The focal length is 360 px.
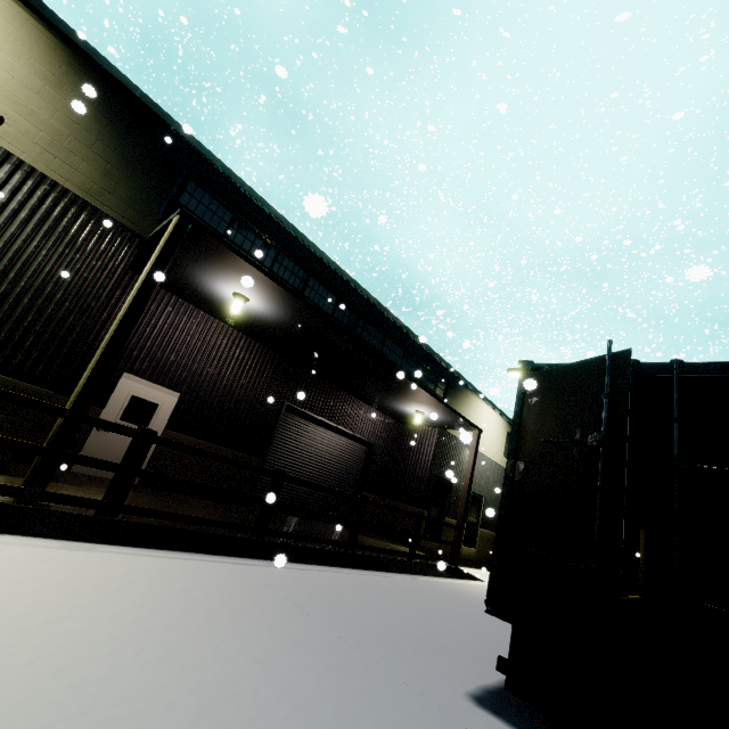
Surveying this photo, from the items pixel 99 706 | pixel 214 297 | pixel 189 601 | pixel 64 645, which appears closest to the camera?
pixel 99 706

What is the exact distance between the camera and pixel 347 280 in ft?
39.0

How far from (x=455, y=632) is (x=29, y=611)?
17.4 ft

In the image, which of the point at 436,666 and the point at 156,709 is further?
the point at 436,666

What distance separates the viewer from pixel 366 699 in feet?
9.75

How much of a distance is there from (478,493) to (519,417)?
1540 cm

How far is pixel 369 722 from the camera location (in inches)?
106

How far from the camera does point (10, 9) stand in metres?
6.29

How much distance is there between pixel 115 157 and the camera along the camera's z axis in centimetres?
736

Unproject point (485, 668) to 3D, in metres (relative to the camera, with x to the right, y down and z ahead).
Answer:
(1.49, 3.73, 4.48)

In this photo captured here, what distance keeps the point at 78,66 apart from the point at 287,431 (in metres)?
10.3

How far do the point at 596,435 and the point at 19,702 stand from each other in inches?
171

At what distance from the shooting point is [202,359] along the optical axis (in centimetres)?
1048

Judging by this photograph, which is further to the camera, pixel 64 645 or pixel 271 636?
pixel 271 636

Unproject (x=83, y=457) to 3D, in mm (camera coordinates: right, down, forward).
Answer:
(-4083, 1350, 5301)

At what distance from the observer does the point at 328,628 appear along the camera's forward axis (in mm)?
4207

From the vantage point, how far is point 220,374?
10867 mm

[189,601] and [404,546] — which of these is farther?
[404,546]

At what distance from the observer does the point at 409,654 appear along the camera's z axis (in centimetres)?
418

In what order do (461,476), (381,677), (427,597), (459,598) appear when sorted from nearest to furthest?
1. (381,677)
2. (427,597)
3. (459,598)
4. (461,476)

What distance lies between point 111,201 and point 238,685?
8364 millimetres

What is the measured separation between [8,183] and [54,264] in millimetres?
1399

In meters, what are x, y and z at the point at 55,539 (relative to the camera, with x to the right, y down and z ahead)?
(-4.26, 2.41, 5.02)
